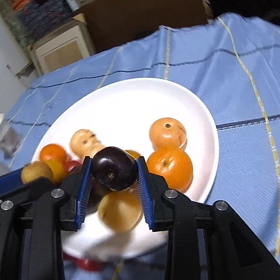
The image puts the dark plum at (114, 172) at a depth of 106 mm.
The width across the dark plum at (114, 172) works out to 32 mm.
